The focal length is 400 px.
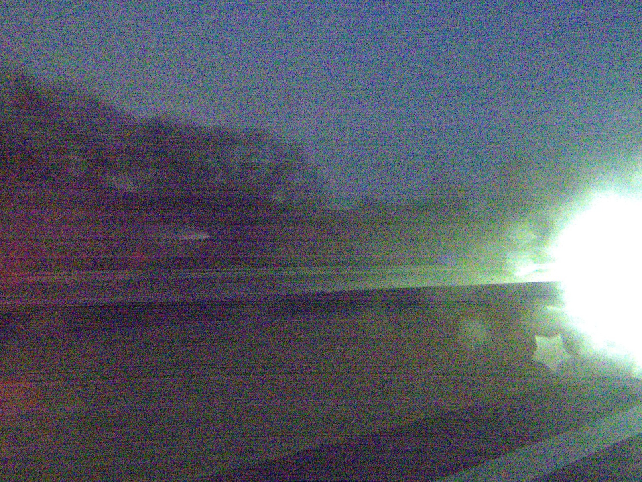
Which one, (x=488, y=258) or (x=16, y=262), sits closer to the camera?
(x=16, y=262)

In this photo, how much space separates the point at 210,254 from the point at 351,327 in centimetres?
2488

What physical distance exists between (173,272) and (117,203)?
17.0 feet

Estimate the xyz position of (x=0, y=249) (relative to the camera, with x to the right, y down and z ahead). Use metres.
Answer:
(-17.02, 0.44, 22.06)

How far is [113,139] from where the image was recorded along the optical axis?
1339 inches

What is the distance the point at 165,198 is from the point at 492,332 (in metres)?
24.6

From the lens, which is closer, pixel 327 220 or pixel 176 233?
pixel 176 233

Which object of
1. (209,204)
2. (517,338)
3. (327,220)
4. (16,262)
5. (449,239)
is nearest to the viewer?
(517,338)

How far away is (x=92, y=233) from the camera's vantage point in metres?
23.8

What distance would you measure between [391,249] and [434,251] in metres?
4.99

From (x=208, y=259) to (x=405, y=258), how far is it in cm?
1701

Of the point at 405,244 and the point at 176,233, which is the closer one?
the point at 176,233

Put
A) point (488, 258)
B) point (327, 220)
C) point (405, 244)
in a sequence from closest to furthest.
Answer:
point (327, 220)
point (405, 244)
point (488, 258)

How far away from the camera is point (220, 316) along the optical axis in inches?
193

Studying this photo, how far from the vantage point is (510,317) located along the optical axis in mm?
4407

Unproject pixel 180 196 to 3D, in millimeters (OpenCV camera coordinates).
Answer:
(-8980, -2719, 25939)

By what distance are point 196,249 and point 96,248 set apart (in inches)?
222

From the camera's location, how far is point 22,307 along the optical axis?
13.4 ft

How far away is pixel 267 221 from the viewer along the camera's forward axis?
93.7 feet

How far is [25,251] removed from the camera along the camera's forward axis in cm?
2262

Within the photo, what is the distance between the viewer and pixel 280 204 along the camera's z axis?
95.2 ft

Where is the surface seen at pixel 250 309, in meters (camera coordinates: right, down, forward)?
(-0.90, 0.84, 5.08)

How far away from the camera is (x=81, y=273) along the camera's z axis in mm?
22116
